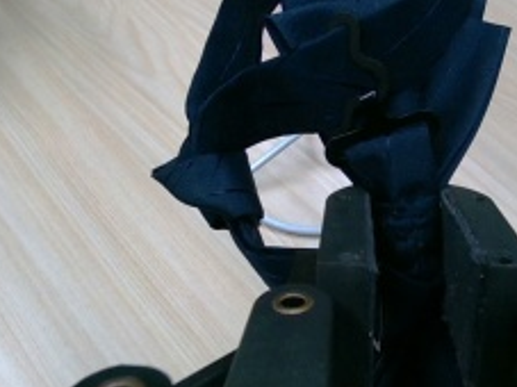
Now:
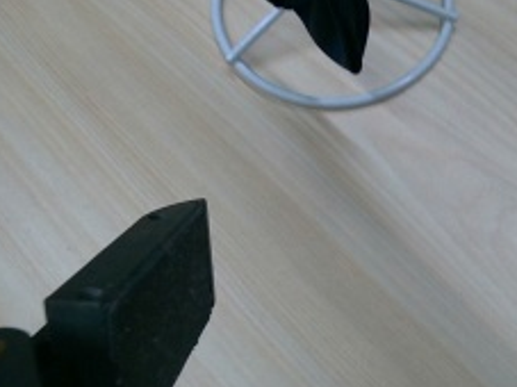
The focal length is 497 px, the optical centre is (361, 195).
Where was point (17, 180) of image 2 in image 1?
[25, 279]
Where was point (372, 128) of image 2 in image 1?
hidden
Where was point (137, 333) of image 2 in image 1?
on the gripper
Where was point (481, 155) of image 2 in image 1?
hidden
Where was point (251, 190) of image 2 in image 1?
[235, 300]
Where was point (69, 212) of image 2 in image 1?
[70, 310]
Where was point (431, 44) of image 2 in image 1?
hidden
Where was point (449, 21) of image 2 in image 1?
hidden
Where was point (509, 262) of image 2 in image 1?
hidden
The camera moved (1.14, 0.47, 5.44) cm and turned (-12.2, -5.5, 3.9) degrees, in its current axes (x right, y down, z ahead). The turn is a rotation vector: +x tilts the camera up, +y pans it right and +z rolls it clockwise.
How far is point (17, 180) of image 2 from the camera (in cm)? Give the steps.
Match in image 1: (25, 279)
Lens distortion: small
With the camera's turn undone = (25, 279) rotated by (12.2, 5.5, -3.9) degrees = (98, 190)
Disparity in x = 98 - 17 = 81 px
Pixels from centre = 98 - 361 = -263 px
Depth = (focal length * move right - pixels from centre * move ahead) / disparity = (497 * 1.14 - (-263) * 5.44) / 81 = (566.58 - (-1430.72)) / 81 = 1997.3 / 81 = 24.7 cm
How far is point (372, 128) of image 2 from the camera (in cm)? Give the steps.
Match in image 1: hidden, so can't triangulate
Depth by eye ≈ 25.6 cm
